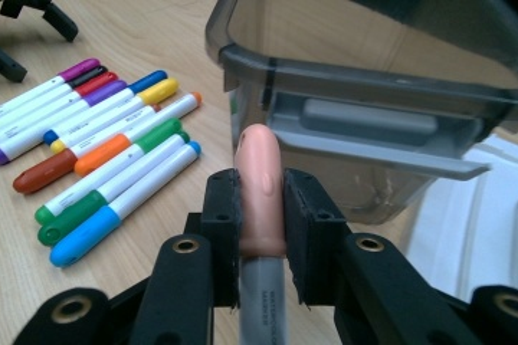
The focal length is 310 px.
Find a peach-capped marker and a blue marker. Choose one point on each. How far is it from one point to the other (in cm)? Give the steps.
Peach-capped marker: at (258, 331), depth ~ 7.9 cm
Blue marker: at (87, 235), depth ~ 20.2 cm
Gap in the image plane ~ 10.1 cm
Depth gap = 20.2 - 7.9 = 12.3 cm
Total distance = sqrt(gap in the image plane**2 + depth gap**2) = sqrt(10.1**2 + 12.3**2) = 15.9 cm
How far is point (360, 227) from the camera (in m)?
0.231
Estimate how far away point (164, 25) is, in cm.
42.8
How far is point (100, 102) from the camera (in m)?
0.295
